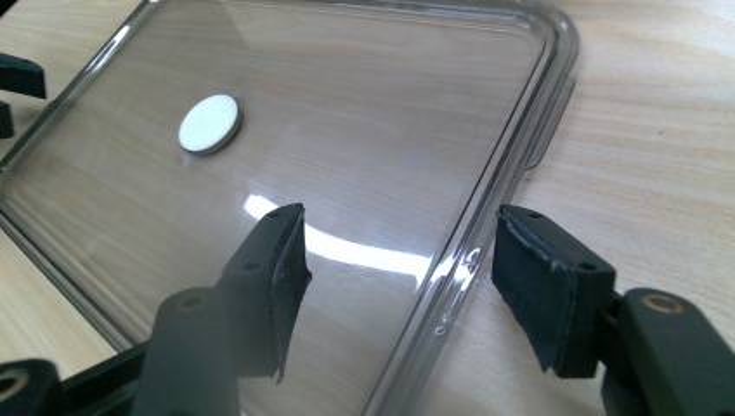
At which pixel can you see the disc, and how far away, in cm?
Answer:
(208, 123), 20 cm
